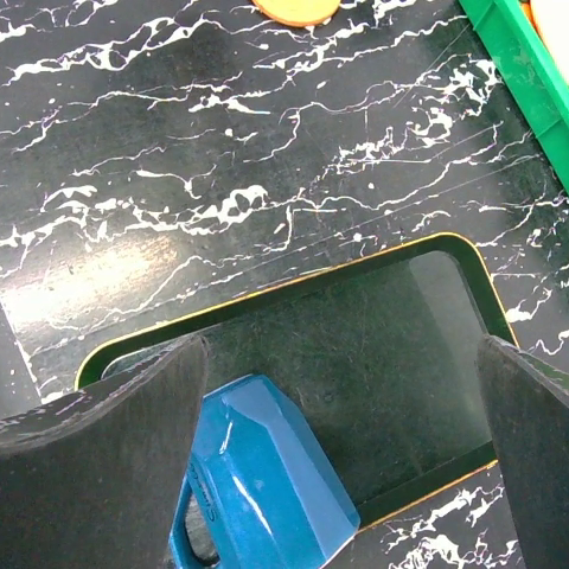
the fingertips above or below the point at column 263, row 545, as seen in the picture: above
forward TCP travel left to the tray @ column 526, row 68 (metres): 0.34
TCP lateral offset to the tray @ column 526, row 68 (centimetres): right by 17
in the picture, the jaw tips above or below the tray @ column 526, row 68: below
